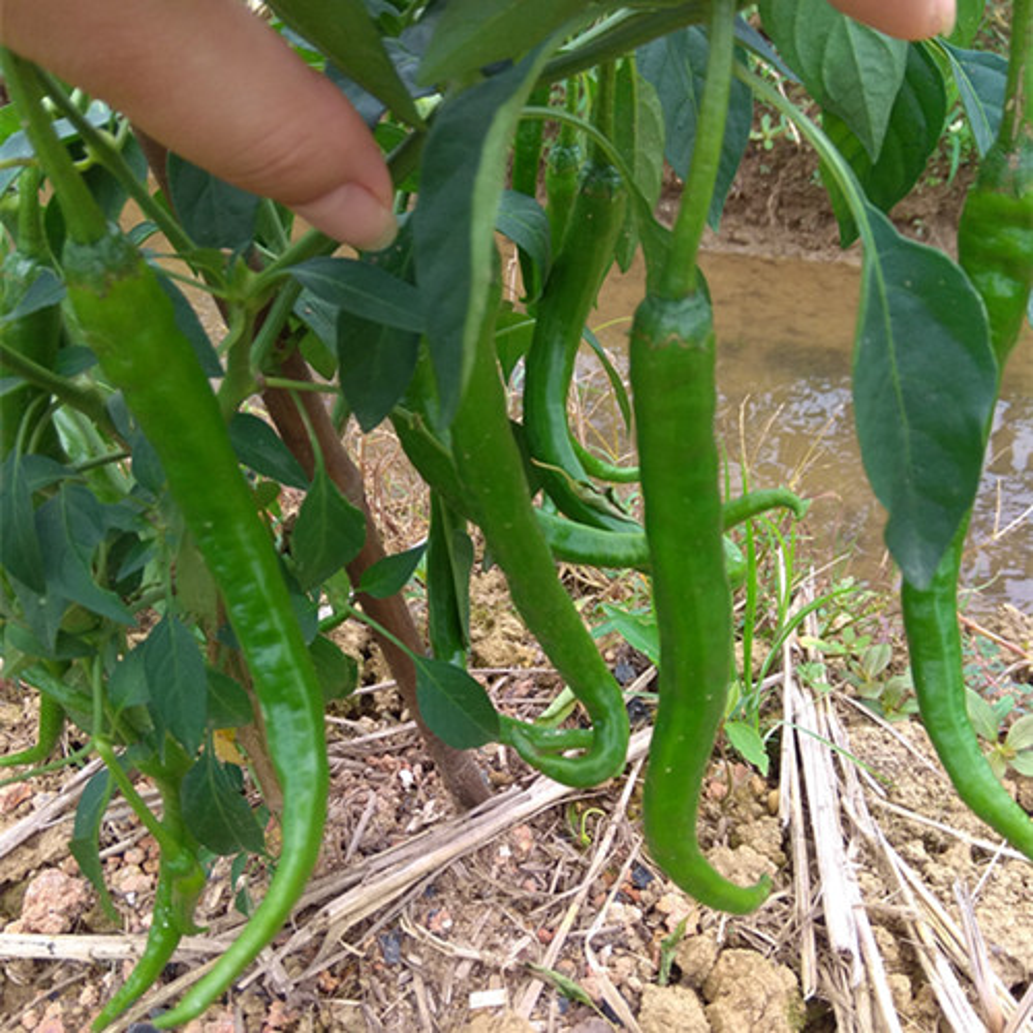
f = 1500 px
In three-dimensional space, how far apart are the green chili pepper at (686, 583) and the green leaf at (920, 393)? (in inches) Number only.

3.1

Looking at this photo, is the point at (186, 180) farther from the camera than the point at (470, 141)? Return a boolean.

True

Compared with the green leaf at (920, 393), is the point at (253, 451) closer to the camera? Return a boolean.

False

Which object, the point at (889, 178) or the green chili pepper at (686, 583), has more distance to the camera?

point at (889, 178)

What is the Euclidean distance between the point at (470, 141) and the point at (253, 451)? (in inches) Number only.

7.3

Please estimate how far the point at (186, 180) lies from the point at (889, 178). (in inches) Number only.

8.5

